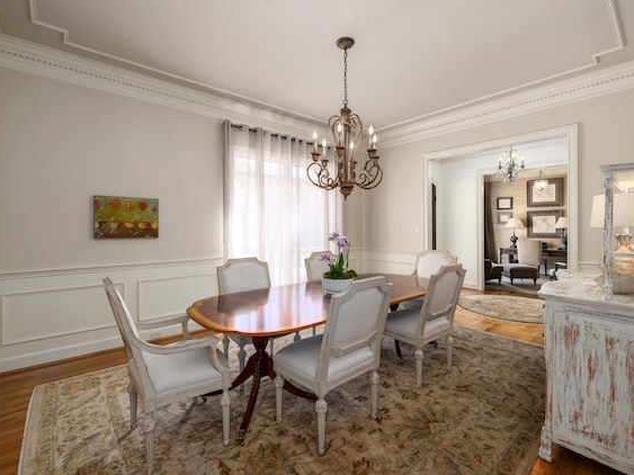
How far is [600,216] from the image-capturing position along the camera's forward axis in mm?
2326

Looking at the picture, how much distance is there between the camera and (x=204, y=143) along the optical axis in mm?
3984

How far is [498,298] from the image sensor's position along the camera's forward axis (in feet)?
17.6

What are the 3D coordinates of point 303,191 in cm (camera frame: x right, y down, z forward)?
(-19, -68, 485)

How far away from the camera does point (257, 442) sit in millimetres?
1862

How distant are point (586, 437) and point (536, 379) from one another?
3.44ft

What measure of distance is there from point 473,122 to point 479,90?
686mm

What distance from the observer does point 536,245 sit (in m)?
6.81

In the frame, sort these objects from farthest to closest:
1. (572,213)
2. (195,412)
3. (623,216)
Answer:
(572,213)
(195,412)
(623,216)

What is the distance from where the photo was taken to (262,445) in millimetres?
1840

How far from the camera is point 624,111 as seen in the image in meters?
3.18

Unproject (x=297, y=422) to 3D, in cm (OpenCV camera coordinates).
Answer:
(-12, 118, 205)

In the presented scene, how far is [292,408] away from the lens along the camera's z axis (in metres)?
2.21

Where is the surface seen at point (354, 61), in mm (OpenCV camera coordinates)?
(363, -1689, 3075)

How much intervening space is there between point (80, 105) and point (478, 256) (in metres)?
6.53

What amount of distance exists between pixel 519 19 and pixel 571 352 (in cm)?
244

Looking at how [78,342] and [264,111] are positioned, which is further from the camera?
[264,111]

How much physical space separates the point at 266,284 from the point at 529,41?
10.5 ft

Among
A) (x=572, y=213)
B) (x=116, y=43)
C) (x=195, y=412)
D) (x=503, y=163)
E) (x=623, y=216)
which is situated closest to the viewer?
(x=623, y=216)

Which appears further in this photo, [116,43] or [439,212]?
[439,212]

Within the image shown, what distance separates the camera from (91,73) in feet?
10.6

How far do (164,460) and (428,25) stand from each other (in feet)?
11.2

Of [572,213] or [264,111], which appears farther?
[264,111]
